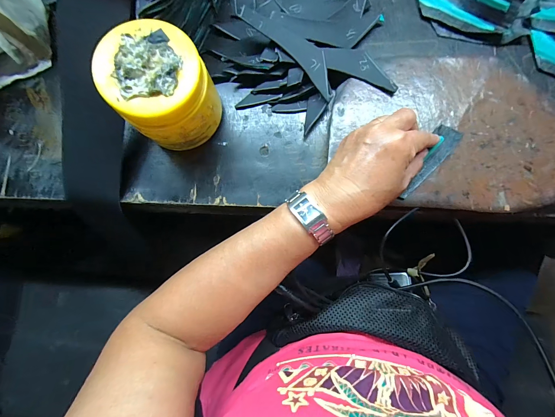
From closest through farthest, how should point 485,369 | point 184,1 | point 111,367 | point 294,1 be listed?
point 111,367
point 184,1
point 294,1
point 485,369

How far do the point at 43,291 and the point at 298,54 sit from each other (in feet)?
1.992

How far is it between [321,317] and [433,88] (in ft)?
0.936

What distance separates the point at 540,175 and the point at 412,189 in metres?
0.133

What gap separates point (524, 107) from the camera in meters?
0.291

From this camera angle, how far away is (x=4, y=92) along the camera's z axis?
0.338 meters

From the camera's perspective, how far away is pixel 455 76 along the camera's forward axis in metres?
0.302

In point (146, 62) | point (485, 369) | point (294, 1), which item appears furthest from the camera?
point (485, 369)

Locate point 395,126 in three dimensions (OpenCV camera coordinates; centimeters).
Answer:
(10.5, -7.3, 23.9)

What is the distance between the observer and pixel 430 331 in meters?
0.289

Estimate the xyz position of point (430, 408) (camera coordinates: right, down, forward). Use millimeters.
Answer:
(117, 152, 204)

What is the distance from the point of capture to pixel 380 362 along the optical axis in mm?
249

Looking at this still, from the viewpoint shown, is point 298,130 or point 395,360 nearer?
point 395,360

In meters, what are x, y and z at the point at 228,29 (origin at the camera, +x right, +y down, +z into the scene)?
(-0.062, -0.225, 0.338)

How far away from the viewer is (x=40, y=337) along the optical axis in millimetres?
523

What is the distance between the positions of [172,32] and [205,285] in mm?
228

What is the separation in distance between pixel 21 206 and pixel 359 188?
1.443 feet

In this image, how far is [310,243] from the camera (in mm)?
246

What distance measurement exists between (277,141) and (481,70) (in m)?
0.242

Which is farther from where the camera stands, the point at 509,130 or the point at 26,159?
the point at 26,159

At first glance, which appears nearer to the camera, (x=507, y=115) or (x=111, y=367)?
(x=111, y=367)

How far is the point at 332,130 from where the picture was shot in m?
0.302

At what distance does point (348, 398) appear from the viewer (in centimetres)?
19.3
